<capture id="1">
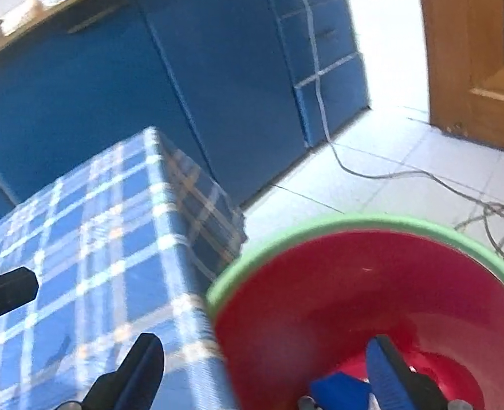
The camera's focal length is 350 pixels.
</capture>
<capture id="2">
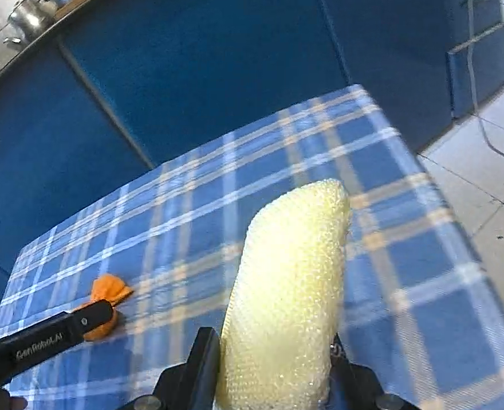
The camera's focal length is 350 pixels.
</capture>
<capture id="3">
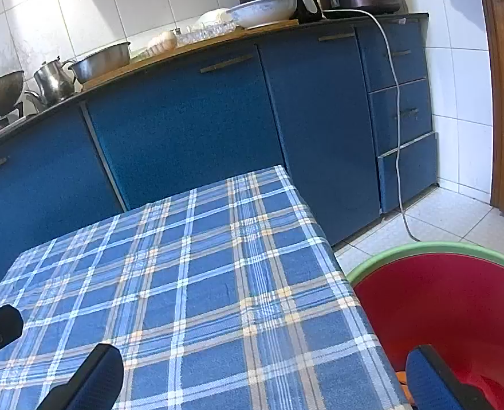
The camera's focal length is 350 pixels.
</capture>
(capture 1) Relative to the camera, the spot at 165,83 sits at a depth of 81.3 cm.
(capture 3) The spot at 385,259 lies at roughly 35.6 cm from the camera.
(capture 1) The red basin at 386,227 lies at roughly 25.6 cm from the camera.
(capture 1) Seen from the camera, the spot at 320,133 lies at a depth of 125.8 cm.
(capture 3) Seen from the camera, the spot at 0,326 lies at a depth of 13.8 cm.
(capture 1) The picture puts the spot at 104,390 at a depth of 7.5 cm.
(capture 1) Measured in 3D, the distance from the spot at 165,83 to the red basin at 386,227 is 71.4 cm.
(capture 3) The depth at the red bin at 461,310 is 35.6 cm.
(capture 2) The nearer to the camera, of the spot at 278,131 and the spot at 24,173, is the spot at 278,131.
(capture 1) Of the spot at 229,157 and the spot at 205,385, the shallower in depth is the spot at 205,385.
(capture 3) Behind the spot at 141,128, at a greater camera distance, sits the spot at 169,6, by 39.2 cm.
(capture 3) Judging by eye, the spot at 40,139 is 68.0 cm from the camera.
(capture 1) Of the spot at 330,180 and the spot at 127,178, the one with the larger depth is the spot at 330,180.
